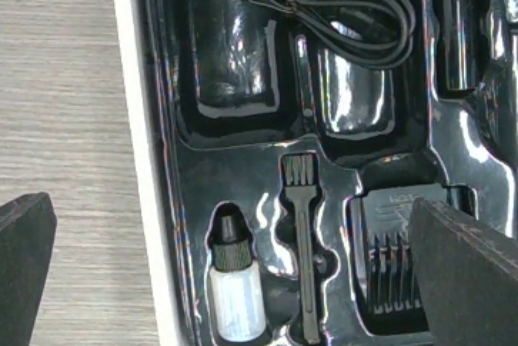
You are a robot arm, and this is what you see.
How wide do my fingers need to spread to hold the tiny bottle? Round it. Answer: Roughly 0.02 m
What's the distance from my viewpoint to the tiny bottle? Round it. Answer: Roughly 0.25 m
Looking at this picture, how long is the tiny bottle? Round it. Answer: Roughly 0.06 m
